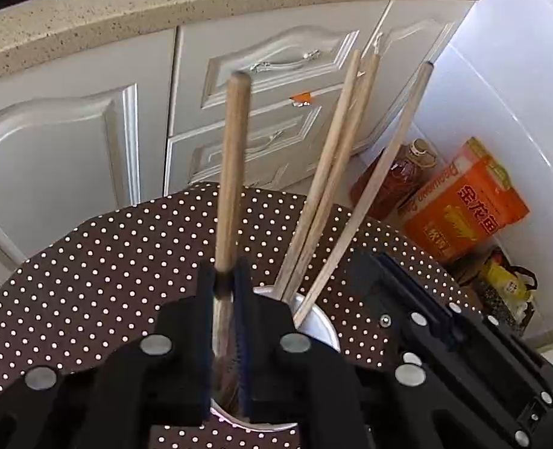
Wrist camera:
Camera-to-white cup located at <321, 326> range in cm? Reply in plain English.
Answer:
From where the picture was taken, the white cup located at <321, 326> is about 20.4 centimeters away.
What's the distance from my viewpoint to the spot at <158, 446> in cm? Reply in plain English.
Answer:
The camera depth at the spot at <158, 446> is 23.5 centimeters.
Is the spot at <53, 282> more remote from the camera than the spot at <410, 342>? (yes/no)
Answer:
yes
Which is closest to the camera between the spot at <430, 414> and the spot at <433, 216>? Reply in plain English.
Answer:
Comparing the spot at <430, 414> and the spot at <433, 216>, the smaller distance from the camera belongs to the spot at <430, 414>.
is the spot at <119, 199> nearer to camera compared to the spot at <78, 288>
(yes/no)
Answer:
no
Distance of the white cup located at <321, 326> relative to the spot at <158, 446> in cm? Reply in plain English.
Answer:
Going straight from the spot at <158, 446> to the white cup located at <321, 326> covers 15.9 centimeters.
